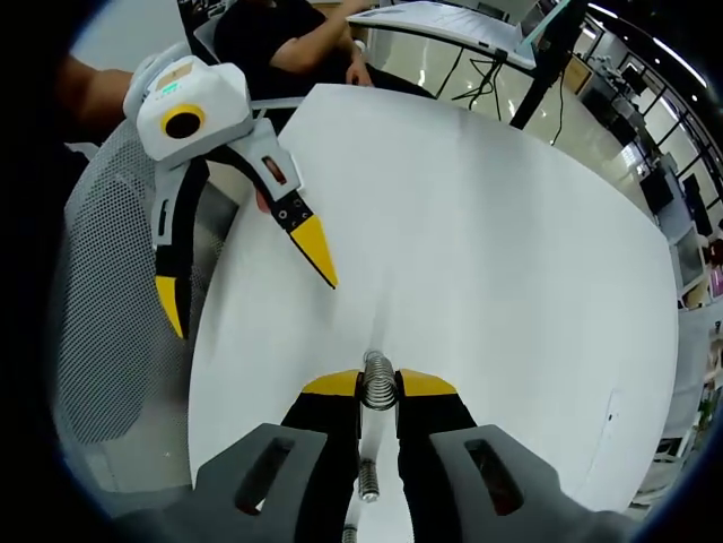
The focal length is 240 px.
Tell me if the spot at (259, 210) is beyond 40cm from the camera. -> No.
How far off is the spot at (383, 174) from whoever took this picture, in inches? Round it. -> The spot at (383, 174) sits about 10in away.
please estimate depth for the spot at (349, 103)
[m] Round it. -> Approximately 0.31m.
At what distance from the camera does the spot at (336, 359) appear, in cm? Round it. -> Close to 20cm.
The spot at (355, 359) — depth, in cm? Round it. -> 20cm from the camera.
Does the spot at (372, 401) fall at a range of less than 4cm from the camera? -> No.
